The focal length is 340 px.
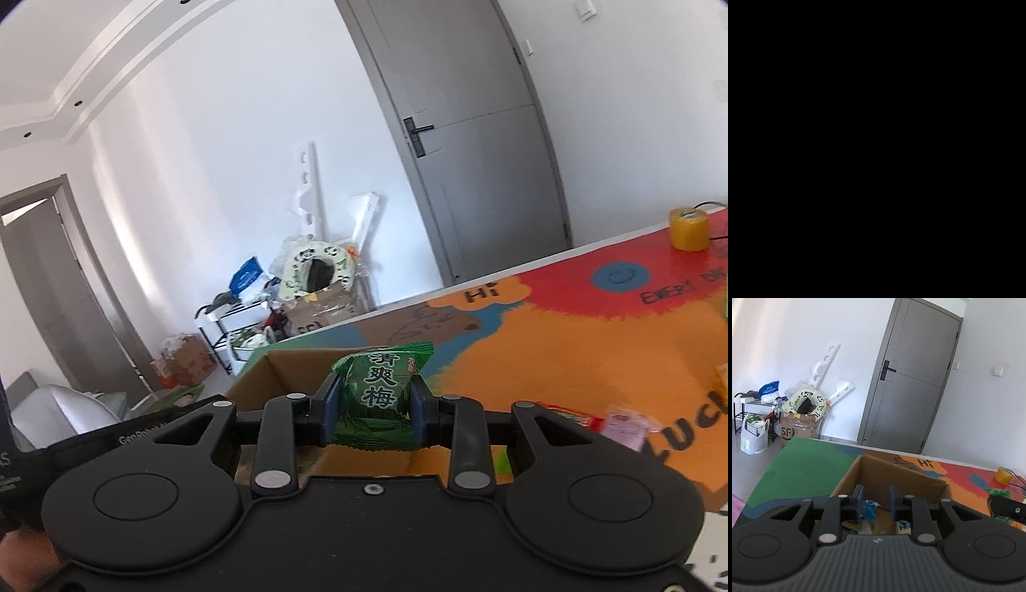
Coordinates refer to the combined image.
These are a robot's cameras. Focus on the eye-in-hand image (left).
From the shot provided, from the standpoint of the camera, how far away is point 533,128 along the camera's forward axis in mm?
1607

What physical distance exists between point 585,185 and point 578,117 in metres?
0.367

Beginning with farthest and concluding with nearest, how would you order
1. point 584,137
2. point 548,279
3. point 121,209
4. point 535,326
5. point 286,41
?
point 121,209 > point 286,41 > point 584,137 > point 548,279 > point 535,326

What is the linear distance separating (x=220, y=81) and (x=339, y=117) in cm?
82.3

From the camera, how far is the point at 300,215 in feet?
6.128

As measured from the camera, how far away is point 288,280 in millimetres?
1743

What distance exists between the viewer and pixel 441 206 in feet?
6.123

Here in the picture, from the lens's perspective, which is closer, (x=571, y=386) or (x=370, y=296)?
(x=571, y=386)

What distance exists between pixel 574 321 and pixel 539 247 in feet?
5.807

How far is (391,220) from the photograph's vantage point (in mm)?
1920

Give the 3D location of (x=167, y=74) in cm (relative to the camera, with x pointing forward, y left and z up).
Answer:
(157.7, 137.8, 151.7)

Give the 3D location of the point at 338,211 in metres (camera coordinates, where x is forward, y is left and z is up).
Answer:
(1.917, 0.207, 0.522)

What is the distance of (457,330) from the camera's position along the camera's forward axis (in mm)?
451

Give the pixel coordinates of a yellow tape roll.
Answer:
[688, 228]

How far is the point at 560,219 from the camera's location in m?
1.819

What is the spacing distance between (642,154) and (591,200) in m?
0.585

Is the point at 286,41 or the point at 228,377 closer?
the point at 286,41

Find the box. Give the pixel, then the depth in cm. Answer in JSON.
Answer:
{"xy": [273, 378], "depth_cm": 34.7}

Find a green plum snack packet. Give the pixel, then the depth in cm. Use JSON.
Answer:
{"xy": [385, 388], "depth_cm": 12.5}

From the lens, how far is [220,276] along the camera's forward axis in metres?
2.183
